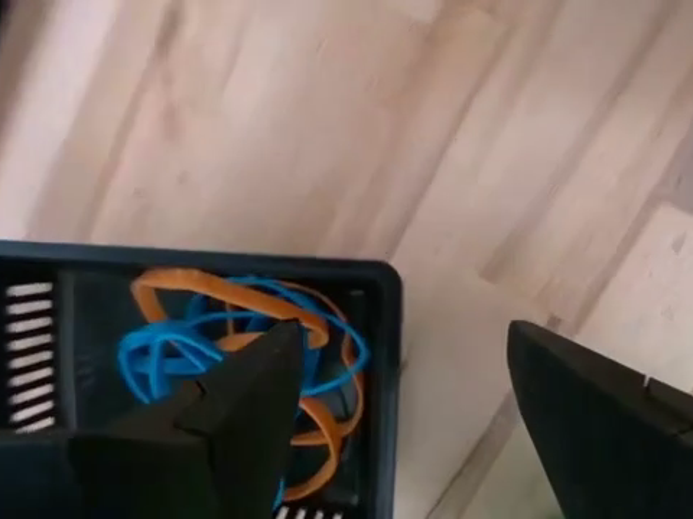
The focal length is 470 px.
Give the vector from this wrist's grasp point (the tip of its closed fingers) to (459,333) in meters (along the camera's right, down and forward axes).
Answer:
(0.028, 0.008, 0.064)

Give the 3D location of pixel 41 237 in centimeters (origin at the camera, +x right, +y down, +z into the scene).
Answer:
(-13.2, -1.0, 20.7)

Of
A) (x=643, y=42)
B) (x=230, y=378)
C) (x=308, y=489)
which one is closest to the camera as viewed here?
(x=230, y=378)

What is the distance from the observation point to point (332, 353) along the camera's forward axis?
17.8cm

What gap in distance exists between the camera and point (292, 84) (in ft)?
0.589

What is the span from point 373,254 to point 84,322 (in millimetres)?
125

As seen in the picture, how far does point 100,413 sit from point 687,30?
0.868 feet

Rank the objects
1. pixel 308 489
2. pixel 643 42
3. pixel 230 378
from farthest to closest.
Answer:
pixel 308 489 → pixel 643 42 → pixel 230 378

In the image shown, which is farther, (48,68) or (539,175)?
(48,68)

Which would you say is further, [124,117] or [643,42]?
[124,117]

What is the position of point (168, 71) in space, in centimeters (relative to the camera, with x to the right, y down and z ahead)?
(-7.1, -7.5, 18.9)

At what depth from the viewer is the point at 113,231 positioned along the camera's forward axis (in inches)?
7.84

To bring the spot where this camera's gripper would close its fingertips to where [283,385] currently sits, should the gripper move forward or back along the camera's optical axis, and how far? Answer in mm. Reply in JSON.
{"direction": "back", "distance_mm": 20}

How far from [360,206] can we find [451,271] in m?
0.042

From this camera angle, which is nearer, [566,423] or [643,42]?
[566,423]

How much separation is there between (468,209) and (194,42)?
126mm

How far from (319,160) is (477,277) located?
0.074 metres

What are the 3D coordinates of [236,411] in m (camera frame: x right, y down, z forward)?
(-0.016, 0.022, 0.068)

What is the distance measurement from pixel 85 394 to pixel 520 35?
8.75 inches

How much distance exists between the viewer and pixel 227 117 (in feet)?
0.609

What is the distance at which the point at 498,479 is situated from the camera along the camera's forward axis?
17.3cm

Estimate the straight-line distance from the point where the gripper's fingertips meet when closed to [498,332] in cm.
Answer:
7.4

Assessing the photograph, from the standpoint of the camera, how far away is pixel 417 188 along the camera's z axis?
0.566 feet

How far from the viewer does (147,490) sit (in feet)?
0.152

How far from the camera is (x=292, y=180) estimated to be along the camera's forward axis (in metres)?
0.182

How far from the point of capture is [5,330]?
187 mm

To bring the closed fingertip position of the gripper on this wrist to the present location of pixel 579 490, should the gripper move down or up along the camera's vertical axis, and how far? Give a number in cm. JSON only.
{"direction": "down", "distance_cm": 1.9}
